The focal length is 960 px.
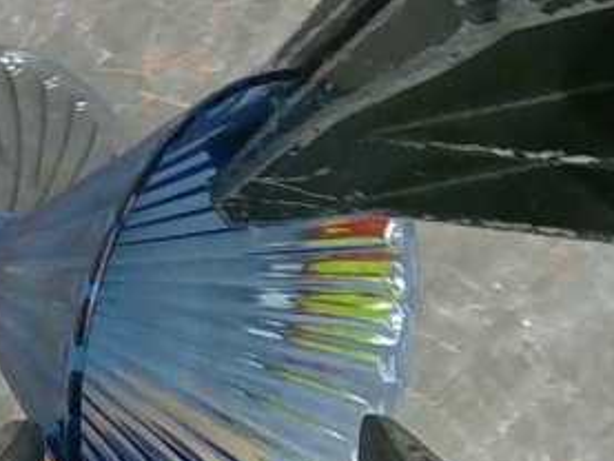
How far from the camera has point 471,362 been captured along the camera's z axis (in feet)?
1.565

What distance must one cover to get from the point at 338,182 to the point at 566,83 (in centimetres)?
4.4

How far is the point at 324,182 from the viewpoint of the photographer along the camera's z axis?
0.175m

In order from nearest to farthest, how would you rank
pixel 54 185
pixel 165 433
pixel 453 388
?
pixel 165 433 < pixel 54 185 < pixel 453 388

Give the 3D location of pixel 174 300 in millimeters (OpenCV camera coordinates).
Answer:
(-28, 15, 199)

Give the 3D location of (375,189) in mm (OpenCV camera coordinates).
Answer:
(12, -7, 174)

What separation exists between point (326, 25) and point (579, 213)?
0.174 ft

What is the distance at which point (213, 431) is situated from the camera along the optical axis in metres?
0.189

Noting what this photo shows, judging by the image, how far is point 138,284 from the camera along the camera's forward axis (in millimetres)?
197

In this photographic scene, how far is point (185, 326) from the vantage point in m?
0.199

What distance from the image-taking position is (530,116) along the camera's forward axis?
15.4 centimetres

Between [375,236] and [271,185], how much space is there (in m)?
0.031

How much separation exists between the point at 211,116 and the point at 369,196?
32 mm

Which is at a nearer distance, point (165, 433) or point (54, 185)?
point (165, 433)

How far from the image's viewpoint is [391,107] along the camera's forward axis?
6.04 inches

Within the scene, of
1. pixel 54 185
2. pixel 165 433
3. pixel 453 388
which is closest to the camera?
pixel 165 433

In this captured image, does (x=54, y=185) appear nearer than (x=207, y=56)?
Yes

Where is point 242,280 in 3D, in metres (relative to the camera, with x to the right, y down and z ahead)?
(-0.014, 0.011, 0.201)

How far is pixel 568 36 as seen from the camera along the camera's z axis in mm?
136

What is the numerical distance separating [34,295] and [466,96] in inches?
3.07

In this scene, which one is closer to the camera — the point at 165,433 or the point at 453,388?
the point at 165,433

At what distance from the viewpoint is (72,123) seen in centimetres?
36.5

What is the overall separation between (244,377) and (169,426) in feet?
0.064
